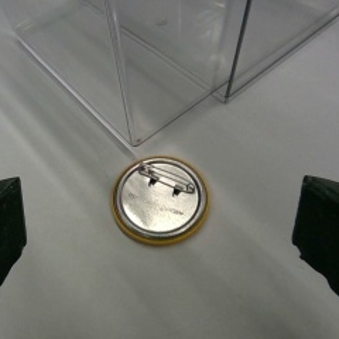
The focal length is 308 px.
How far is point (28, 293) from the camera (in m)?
0.127
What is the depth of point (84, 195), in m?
0.148
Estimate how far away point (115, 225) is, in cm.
13.9
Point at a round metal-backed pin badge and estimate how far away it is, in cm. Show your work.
Pixel: (160, 201)
Endpoints: (112, 201), (208, 201)
Size in pixels = 208 - 112 = 96 px
True size ≈ 4.4 cm
Distance = focal length · true size / size in pixels = 308 · 4.4 / 96 = 14.1 cm
